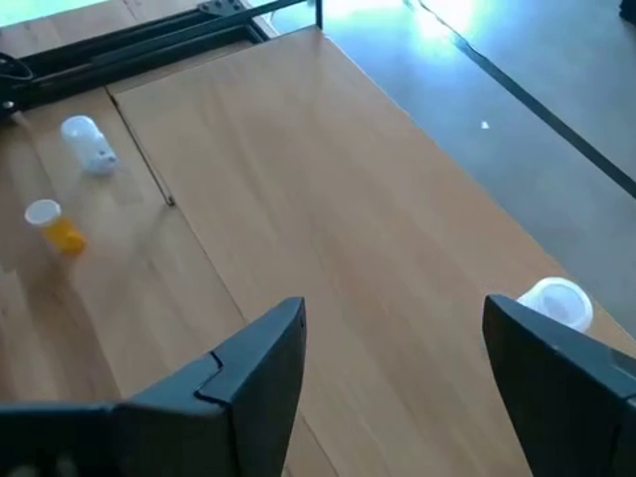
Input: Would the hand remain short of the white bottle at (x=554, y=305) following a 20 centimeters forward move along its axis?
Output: no
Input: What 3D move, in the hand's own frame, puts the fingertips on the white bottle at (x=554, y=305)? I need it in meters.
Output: Move 0.089 meters right, 0.054 meters down and 0.098 meters forward.
